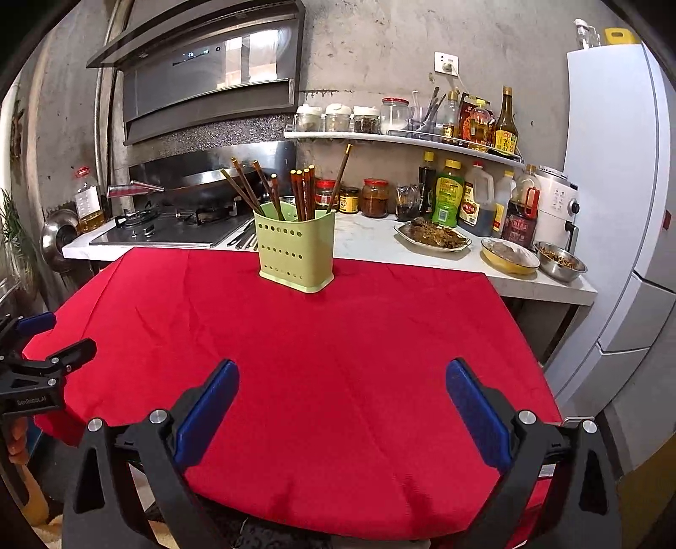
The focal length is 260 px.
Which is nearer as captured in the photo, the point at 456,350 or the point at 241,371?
the point at 241,371

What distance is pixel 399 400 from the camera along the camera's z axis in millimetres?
282

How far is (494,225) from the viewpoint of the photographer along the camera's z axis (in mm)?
797

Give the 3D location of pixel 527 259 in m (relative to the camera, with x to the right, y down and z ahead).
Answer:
(0.512, -0.080, 0.581)

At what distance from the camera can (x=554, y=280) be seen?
57.4 cm

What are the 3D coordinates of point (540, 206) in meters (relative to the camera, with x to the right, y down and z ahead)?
(0.642, -0.264, 0.624)

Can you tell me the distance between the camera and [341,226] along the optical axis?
31.24 inches

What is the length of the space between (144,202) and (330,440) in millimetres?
1401

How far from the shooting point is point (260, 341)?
1.166 feet

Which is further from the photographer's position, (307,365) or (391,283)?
(391,283)

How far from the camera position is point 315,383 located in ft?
0.987

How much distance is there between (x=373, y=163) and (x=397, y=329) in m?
0.691

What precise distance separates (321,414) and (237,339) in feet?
0.561

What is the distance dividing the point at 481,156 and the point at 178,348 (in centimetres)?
92.4

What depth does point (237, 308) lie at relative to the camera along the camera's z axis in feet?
1.355

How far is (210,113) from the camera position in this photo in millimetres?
751

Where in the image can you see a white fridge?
[617,211]

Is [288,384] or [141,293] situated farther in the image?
[141,293]
